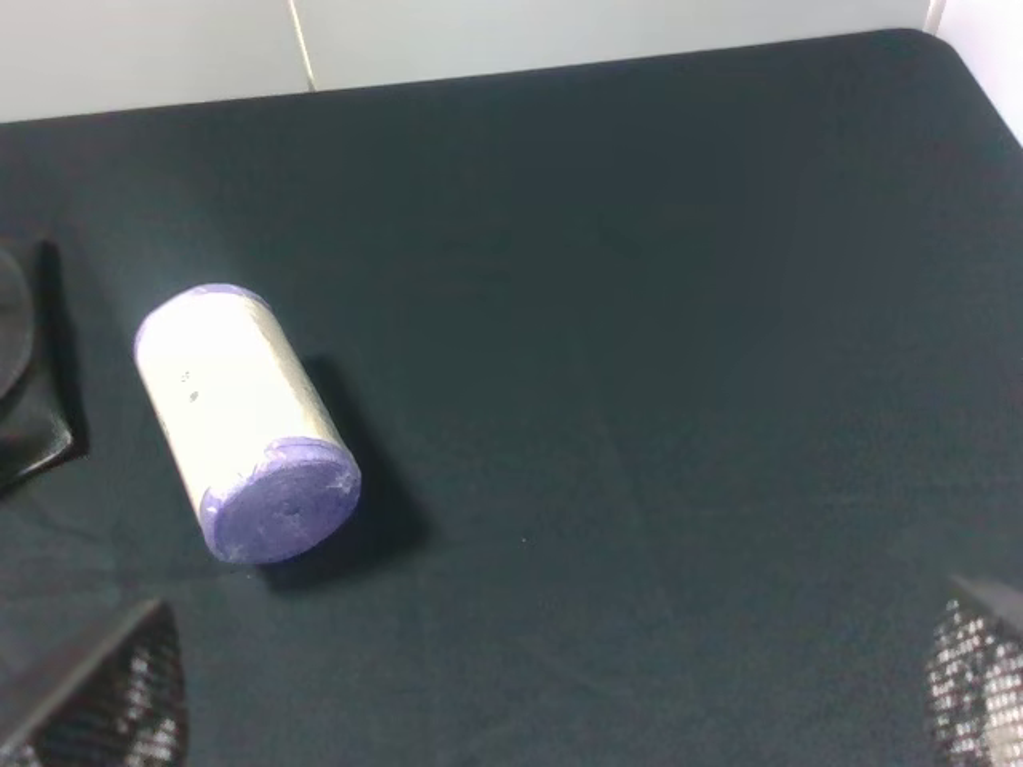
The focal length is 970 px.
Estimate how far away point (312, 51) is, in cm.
62.5
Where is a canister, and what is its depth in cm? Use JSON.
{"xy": [242, 422], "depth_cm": 39.3}
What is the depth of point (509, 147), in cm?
59.4
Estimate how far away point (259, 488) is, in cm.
38.2
